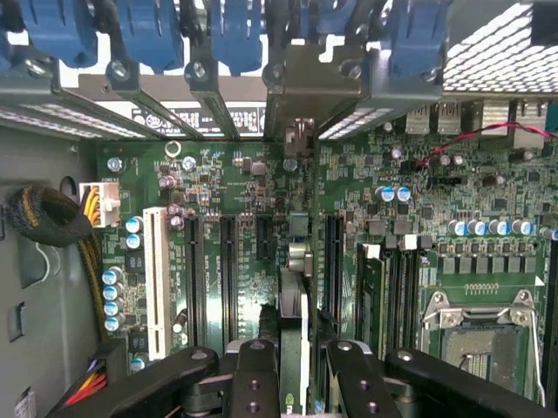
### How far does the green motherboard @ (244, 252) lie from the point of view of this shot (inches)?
~8.0 in

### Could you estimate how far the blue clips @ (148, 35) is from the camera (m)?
~0.074 m

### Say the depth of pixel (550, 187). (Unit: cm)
~21.0 cm

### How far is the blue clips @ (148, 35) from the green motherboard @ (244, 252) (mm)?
~144 mm

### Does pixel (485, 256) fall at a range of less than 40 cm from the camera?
Yes

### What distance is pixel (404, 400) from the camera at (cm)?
~9.4 cm

